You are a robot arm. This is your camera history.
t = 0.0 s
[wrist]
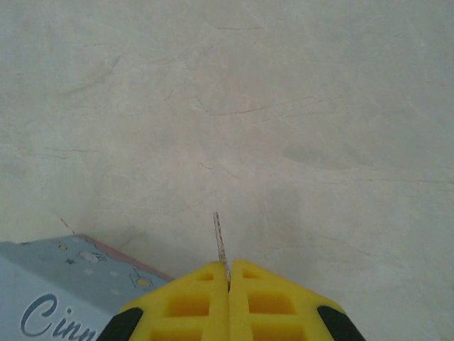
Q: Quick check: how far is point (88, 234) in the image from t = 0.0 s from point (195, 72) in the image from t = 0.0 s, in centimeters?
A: Looks like 15.0 cm.
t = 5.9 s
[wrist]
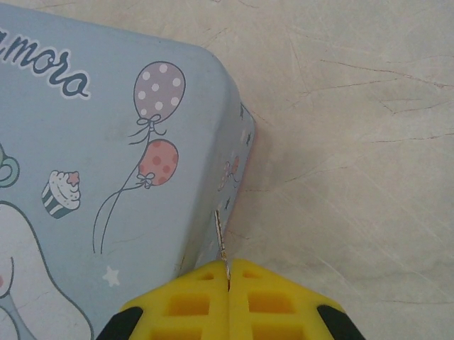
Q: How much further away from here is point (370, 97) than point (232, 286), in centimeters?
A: by 6.0 cm
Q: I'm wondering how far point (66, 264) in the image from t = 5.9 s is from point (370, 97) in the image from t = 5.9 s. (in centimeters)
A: About 14.6 cm.
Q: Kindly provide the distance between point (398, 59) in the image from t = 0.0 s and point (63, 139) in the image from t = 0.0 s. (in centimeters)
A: Roughly 25.9 cm in a straight line.
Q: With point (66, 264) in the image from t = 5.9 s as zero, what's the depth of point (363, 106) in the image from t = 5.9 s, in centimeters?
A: About 4.0 cm further away.
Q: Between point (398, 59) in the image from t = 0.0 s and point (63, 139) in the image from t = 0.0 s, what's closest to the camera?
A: Going with point (398, 59) in the image from t = 0.0 s.
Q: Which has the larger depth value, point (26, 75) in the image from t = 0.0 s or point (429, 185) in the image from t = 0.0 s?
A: Farther: point (26, 75) in the image from t = 0.0 s
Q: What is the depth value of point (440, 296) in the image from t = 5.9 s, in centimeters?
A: Roughly 12.6 cm from the viewpoint.
